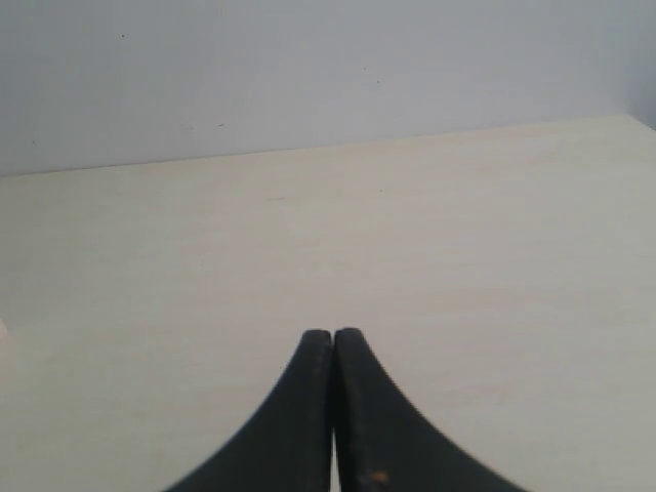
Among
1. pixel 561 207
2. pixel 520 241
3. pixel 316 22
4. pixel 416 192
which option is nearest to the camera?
pixel 520 241

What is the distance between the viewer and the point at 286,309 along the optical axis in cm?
41.4

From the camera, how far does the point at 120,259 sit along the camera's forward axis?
49.0 centimetres

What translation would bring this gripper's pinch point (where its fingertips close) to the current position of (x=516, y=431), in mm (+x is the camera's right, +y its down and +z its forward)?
(112, 89, 187)

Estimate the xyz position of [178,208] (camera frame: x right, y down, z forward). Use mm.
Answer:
(-166, -21, 569)

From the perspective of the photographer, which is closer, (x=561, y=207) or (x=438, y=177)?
(x=561, y=207)

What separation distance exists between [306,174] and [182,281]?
0.224m

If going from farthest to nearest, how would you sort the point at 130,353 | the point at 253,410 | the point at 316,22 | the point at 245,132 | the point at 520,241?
the point at 245,132 > the point at 316,22 > the point at 520,241 > the point at 130,353 > the point at 253,410

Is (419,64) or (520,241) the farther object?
(419,64)

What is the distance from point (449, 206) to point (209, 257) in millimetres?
250

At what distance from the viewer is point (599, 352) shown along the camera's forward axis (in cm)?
35.4

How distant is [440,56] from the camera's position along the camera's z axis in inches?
25.27

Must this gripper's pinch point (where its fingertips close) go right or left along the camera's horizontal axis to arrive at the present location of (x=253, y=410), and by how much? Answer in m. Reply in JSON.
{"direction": "left", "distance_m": 0.049}

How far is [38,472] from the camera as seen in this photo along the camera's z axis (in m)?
0.308

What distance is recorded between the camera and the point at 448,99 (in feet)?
2.206

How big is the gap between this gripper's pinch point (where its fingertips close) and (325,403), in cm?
3.3

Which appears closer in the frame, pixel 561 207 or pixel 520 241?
pixel 520 241

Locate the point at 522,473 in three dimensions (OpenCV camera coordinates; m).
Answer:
(0.109, 0.138, 0.285)

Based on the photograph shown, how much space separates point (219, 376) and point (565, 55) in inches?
22.66

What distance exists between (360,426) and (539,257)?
1.350 ft

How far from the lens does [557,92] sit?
673 millimetres

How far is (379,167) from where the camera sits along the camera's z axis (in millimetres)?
620

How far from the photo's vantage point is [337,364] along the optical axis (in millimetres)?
98

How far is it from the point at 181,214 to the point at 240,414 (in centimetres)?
28.2

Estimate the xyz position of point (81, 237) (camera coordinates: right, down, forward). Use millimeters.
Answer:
(-256, 11, 531)

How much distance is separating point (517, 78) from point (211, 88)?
39.6 cm

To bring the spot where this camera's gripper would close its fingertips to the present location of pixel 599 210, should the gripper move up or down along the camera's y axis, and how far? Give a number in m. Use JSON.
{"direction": "up", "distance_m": 0.050}
